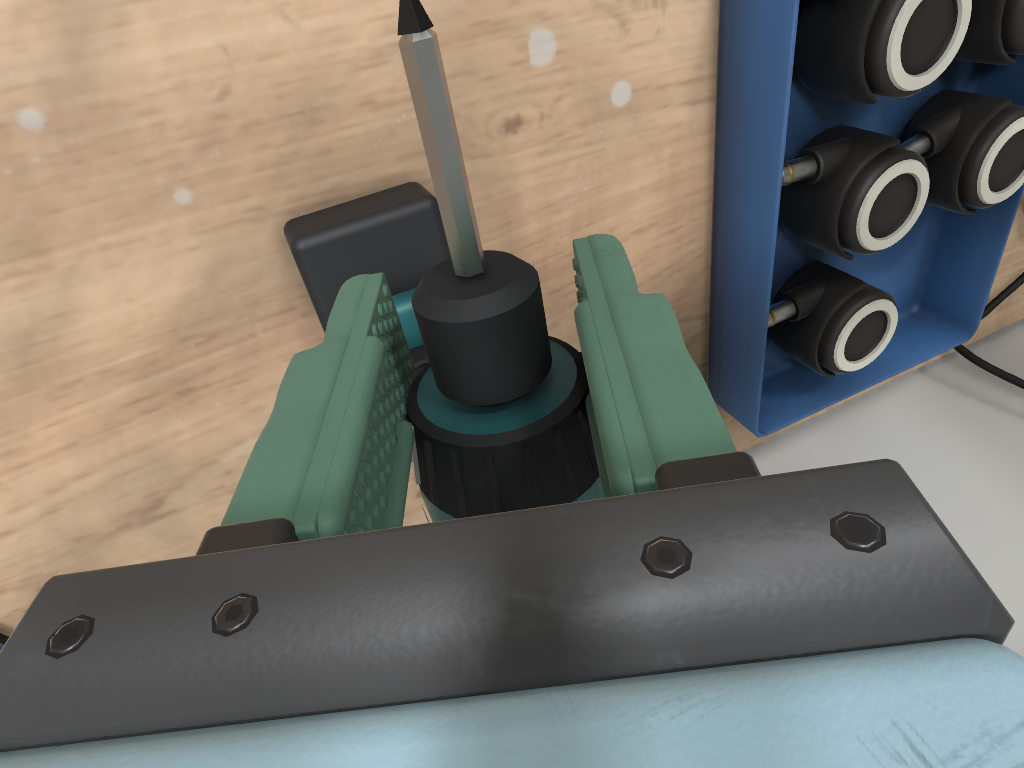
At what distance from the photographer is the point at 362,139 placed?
0.860 feet

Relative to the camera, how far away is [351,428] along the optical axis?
103mm

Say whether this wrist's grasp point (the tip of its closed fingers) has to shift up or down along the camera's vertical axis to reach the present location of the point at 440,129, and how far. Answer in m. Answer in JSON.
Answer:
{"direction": "up", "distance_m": 0.024}

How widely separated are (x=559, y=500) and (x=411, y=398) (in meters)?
0.040

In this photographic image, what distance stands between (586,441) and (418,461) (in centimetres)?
3.8

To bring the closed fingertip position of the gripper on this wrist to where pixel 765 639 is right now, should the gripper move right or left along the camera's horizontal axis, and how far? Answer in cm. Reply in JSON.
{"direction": "right", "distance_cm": 2.7}

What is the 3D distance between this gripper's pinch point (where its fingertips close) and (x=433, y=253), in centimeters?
12.4

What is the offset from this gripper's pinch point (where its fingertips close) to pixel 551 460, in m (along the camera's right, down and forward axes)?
(0.014, 0.034, -0.022)

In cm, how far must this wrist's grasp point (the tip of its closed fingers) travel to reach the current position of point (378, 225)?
11.9

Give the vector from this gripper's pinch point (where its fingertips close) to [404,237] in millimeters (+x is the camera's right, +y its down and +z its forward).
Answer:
(-38, -41, 107)

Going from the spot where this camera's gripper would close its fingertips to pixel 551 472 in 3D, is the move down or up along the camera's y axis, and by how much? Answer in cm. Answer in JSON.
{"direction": "down", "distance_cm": 3.7}

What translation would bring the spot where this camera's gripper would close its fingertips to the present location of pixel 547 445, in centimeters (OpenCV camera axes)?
(1.3, 3.1, -2.4)

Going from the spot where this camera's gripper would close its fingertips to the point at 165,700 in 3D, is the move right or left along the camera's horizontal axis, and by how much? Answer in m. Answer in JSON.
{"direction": "left", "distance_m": 0.026}

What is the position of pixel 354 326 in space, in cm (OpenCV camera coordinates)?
(-3.1, -1.1, 12.7)

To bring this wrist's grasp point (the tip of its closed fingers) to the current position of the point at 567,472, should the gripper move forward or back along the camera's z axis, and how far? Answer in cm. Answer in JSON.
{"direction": "back", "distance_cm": 2.0}

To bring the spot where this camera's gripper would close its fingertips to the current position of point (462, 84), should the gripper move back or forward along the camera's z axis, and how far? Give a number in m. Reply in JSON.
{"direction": "forward", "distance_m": 0.115}

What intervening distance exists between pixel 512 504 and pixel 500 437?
0.052ft

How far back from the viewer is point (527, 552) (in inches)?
2.52

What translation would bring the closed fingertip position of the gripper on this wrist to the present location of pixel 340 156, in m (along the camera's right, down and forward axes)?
(-0.065, -0.075, 0.110)

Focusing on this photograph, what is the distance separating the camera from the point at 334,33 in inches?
9.42
